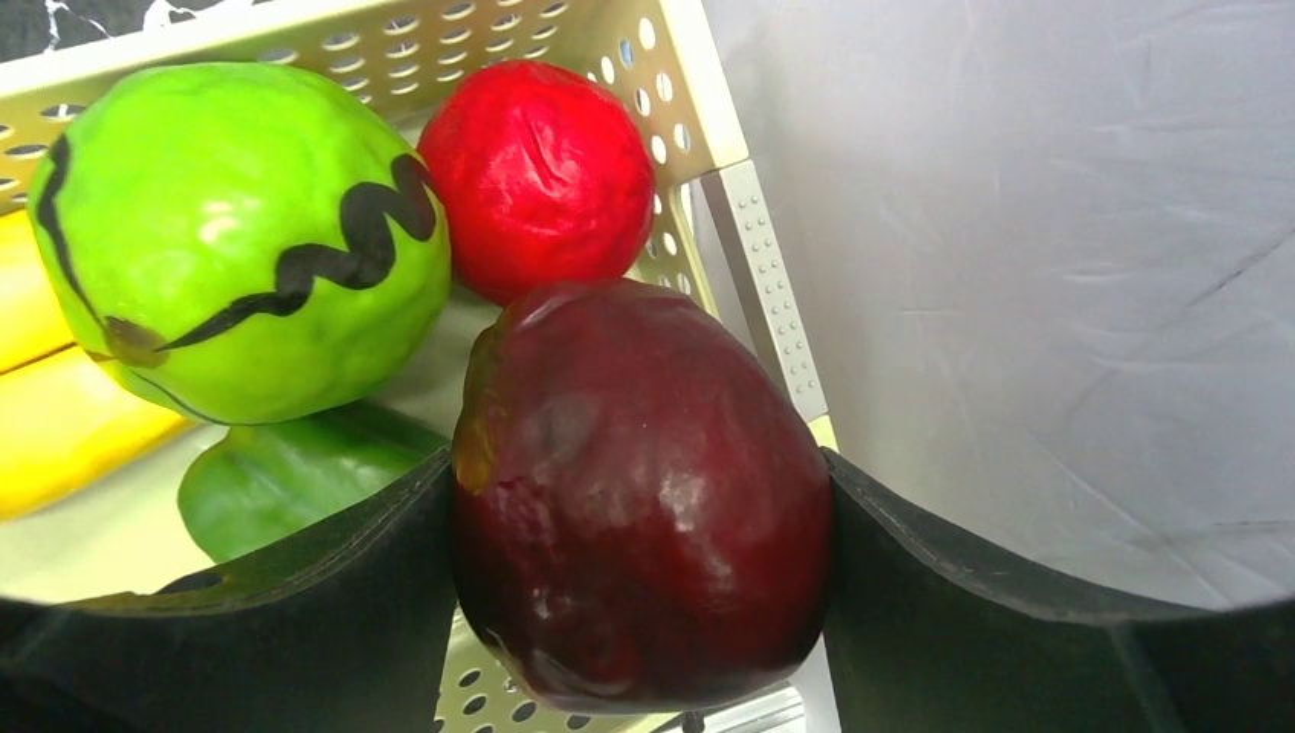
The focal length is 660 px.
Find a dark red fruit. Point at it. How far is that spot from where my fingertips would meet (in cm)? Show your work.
Where the fingertips would meet: pixel (640, 458), depth ≈ 14.9 cm
Dark red fruit: pixel (642, 443), depth ≈ 10.1 cm
Ahead = object depth − fingertip depth = 10.1 − 14.9 = -4.8 cm
Right of the fingertips ≈ 0.1 cm
Down from the fingertips ≈ -0.8 cm
Distance = √(ahead² + right² + down²) = √((-4.8)² + 0.1² + (-0.8)²) = 4.9 cm
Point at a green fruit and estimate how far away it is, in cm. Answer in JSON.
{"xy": [231, 246], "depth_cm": 11.9}
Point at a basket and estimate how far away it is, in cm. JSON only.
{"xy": [506, 34], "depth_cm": 18.9}
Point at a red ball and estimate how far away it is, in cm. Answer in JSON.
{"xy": [536, 174], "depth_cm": 17.1}
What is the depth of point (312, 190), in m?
0.13
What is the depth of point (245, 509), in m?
0.17
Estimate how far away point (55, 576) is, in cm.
20.7
